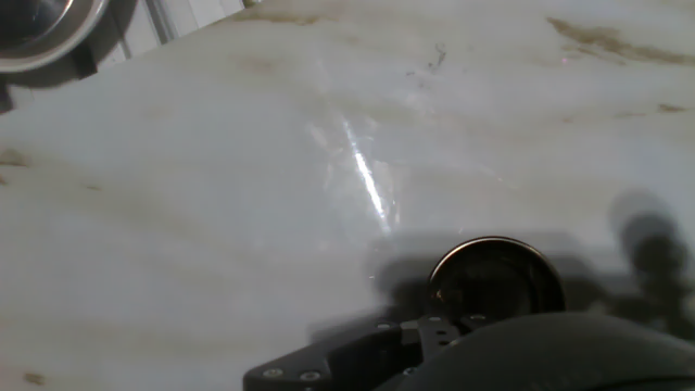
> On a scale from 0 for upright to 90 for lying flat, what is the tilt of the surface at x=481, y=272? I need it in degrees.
76
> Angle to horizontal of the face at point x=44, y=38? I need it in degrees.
9
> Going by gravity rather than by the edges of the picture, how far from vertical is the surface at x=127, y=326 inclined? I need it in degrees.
90
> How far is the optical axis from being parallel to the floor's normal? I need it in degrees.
7
